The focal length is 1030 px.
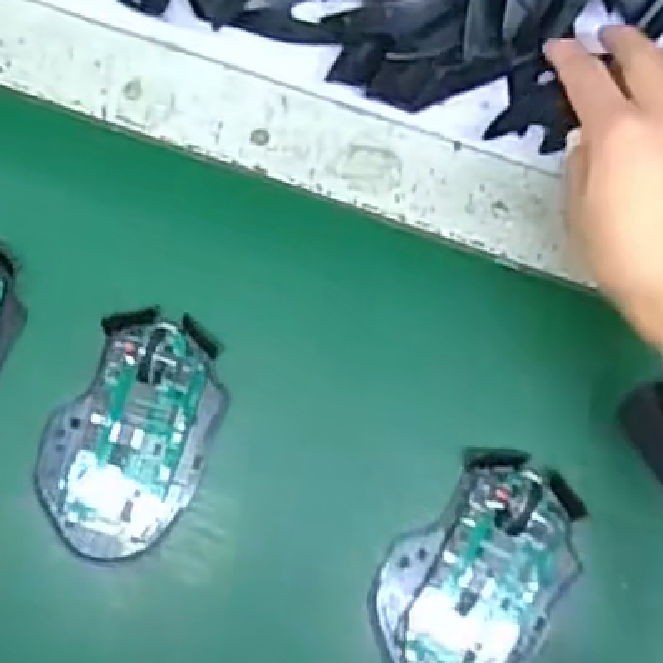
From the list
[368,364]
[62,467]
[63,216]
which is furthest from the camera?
[368,364]

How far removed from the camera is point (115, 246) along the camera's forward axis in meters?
0.786

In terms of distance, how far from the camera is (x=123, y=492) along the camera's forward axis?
0.491m

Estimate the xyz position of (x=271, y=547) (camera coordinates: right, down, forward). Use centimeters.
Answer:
(-4.8, 16.8, 83.3)

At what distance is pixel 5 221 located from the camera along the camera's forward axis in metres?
0.730

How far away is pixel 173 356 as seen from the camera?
49.4 centimetres

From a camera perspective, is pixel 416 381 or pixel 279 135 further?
pixel 416 381

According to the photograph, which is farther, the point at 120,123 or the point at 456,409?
the point at 456,409

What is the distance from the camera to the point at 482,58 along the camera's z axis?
512mm

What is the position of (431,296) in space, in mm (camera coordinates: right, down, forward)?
(78, -28, 819)

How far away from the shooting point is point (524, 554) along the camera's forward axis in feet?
1.603

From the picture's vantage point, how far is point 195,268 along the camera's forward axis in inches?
32.11

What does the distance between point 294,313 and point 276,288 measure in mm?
25

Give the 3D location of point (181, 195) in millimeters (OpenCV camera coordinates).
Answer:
(-117, -107, 798)

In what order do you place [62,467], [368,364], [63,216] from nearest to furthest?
[62,467] < [63,216] < [368,364]

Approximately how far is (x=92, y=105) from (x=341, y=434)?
1.280 feet

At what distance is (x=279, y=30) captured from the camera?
0.531 m

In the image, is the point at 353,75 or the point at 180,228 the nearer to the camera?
the point at 353,75

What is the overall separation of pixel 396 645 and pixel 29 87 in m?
0.331

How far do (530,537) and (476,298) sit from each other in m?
0.342

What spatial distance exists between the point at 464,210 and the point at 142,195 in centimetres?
34.3

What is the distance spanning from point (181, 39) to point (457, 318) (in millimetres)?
367

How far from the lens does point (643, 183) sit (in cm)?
42.4
